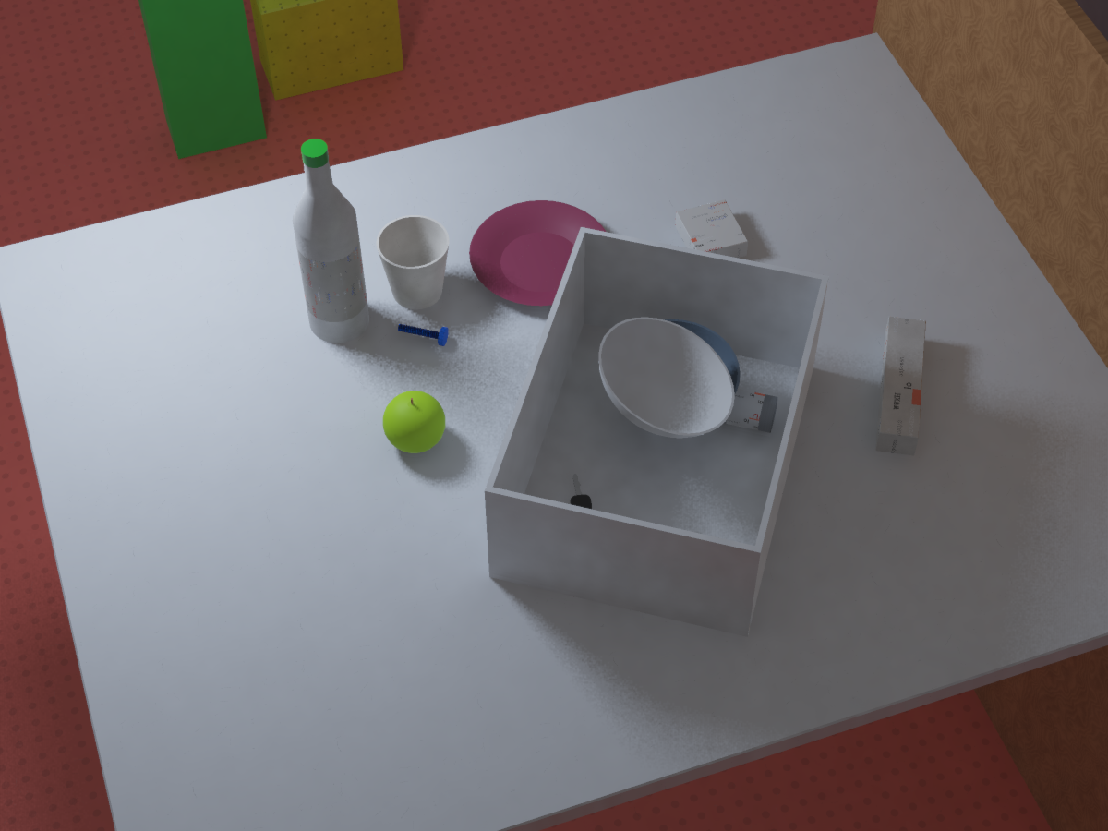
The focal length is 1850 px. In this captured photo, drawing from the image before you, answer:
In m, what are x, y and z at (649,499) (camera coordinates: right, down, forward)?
(0.112, 0.099, 2.171)

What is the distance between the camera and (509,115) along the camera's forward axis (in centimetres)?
381.4

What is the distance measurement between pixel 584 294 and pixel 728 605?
474 millimetres

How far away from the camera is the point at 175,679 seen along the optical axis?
79.94 inches

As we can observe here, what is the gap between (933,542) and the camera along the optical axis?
2136 mm

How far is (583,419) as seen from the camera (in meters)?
2.244

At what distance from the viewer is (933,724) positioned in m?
2.954

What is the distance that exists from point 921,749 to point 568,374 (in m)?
1.031

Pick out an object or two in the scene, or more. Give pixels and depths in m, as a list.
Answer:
- bowl (665, 378): 2.183 m
- bottle (329, 252): 2.191 m

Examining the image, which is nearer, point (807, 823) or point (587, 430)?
point (587, 430)

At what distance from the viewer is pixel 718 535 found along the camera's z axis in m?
2.139

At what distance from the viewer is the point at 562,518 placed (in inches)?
77.78

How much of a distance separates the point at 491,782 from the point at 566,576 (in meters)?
0.249

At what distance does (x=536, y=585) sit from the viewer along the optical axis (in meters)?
2.097

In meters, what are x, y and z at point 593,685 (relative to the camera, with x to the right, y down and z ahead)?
(0.043, 0.295, 2.024)

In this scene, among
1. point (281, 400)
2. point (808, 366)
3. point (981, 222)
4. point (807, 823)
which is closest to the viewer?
point (808, 366)

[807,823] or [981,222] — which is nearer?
[981,222]

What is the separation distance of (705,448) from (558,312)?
24.9 centimetres
